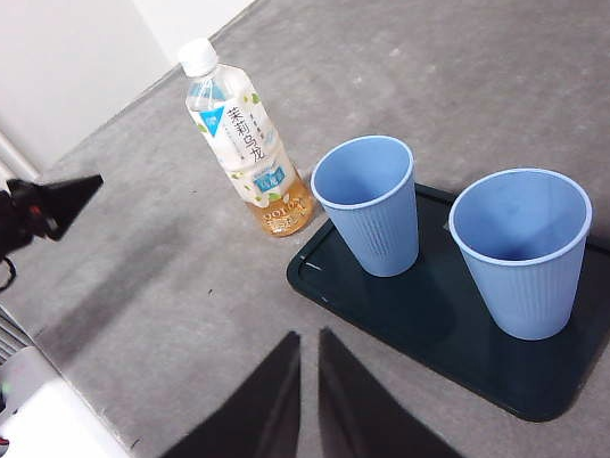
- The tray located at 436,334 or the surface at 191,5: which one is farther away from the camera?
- I think the surface at 191,5.
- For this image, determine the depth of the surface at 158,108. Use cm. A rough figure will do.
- I'd say 84 cm.
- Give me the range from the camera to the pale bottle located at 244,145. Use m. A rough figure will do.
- Roughly 0.44 m from the viewpoint.
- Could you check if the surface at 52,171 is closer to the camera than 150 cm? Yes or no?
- yes
